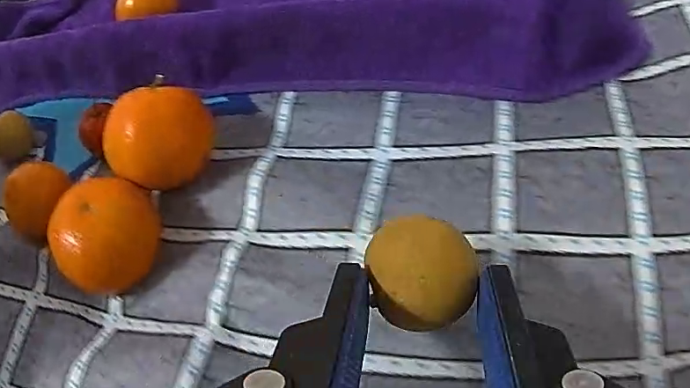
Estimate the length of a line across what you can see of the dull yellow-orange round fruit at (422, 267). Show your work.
Physical size: about 2.6 cm
Edges: (410, 215), (437, 330)
Size in the image = sqrt((437 - 410)^2 + (330 - 215)^2) = 118 px
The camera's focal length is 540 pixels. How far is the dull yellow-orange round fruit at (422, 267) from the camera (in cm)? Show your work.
Depth = focal length * physical size / size in the image = 540 * 2.6 / 118 = 11.9 cm
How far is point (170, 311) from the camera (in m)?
0.15
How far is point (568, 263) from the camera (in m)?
0.15
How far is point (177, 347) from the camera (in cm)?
14.3
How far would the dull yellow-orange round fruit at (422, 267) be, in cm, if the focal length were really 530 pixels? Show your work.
Depth = focal length * physical size / size in the image = 530 * 2.6 / 118 = 11.7 cm
